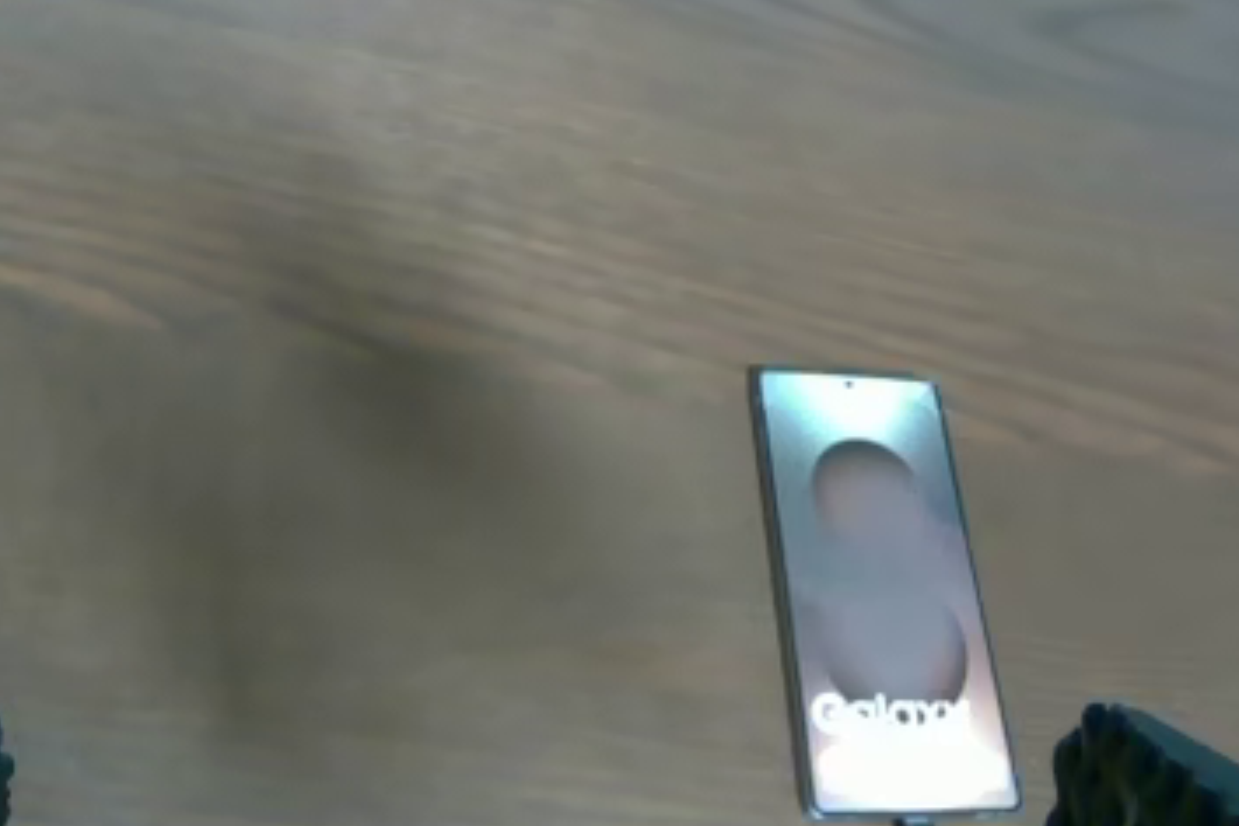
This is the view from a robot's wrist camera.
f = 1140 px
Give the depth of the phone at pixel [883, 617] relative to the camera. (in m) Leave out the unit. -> 0.401
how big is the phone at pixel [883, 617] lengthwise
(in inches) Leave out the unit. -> 6.2
